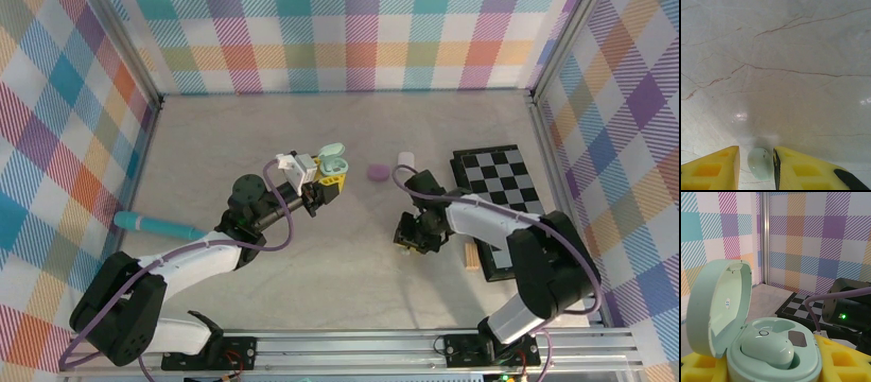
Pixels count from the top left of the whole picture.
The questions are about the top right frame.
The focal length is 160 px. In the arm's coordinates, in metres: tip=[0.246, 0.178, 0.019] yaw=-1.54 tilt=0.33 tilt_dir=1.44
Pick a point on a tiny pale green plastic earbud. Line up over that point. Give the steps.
Tiny pale green plastic earbud: at (759, 164)
Spot straight below the gripper: (761, 144)
Gap right in the picture ~ 0.002 m
Gap up in the picture ~ -0.009 m
Picture right, in the arm's axes = (cos(yaw), sin(yaw)) = (cos(-1.54), sin(-1.54)) = (0.031, -1.000)
Picture up, in the arm's axes = (-sin(yaw), cos(yaw)) = (1.000, 0.031)
Move = gap right * picture right + gap up * picture up = 0.002 * (0.031, -1.000) + (-0.009) * (1.000, 0.031) = (-0.009, -0.002) m
New position = tip + move = (0.246, 0.178) + (-0.009, -0.002) = (0.237, 0.176) m
Length of the move = sqrt((-0.009)**2 + (-0.002)**2) = 0.009 m
Lined up before moving (within 0.02 m)? 0.009 < 0.02, so yes
